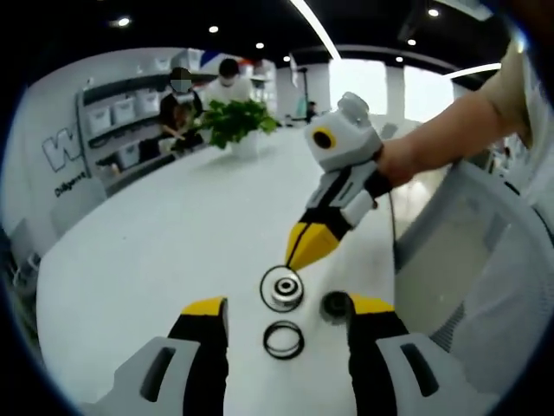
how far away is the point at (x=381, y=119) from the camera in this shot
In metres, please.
Roughly 3.944 metres.

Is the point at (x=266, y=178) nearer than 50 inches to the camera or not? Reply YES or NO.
YES.

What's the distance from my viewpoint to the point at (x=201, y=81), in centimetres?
Roughly 219.2 centimetres.

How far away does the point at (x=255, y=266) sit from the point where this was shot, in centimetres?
Roughly 27.8 centimetres.

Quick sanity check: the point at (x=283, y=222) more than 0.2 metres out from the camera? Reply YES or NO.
YES.

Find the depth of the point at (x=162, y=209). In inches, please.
Roughly 18.7 inches.

